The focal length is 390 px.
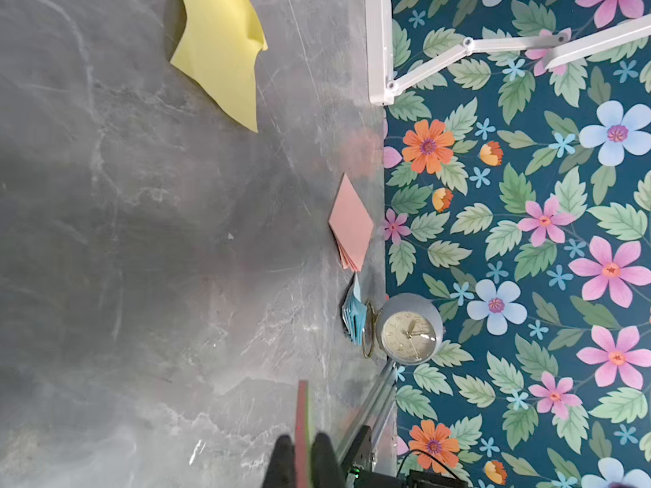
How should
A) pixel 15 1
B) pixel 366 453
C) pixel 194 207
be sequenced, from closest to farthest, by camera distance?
1. pixel 15 1
2. pixel 194 207
3. pixel 366 453

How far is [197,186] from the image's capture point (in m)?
0.205

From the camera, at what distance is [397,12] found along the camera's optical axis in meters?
0.686

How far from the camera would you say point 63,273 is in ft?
0.450

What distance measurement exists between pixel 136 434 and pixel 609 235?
680mm

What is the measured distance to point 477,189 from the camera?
0.667 meters

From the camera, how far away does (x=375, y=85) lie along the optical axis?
0.550 m

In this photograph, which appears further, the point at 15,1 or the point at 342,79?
the point at 342,79

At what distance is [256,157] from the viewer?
263 millimetres

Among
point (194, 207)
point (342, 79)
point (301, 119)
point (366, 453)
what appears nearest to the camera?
point (194, 207)

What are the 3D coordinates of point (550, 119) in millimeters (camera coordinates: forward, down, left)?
(620, -184, -352)

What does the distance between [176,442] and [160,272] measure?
0.267 feet

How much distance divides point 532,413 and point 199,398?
641 millimetres

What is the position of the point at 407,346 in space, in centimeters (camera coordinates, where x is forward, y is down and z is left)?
(52.4, 12.8, -10.7)

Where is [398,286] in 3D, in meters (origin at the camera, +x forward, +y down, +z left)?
(0.730, 0.074, -0.133)

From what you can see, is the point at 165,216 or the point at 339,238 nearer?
the point at 165,216

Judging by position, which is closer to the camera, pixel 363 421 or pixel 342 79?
pixel 342 79

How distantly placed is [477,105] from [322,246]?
17.25 inches

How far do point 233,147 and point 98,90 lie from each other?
9.4cm

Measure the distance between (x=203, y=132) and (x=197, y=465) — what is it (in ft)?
0.555

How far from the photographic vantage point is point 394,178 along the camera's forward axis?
714mm

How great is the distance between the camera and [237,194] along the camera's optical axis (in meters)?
0.241

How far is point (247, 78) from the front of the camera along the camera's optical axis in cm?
24.5
